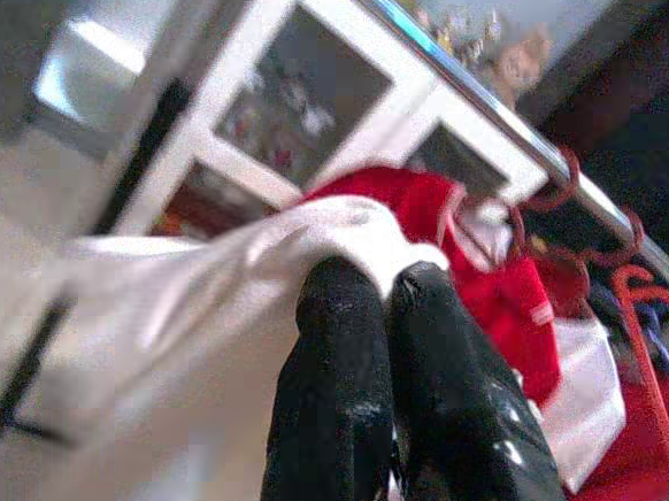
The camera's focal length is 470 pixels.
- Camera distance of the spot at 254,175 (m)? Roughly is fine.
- Roughly 1.02 m.
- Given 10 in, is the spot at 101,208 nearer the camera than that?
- No.
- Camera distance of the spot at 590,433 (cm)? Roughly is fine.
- Roughly 57 cm.
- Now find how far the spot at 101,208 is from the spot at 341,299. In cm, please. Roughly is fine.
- Roughly 52 cm.
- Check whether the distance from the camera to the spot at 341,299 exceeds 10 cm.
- No.
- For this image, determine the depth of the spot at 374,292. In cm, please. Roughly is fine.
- Roughly 8 cm.
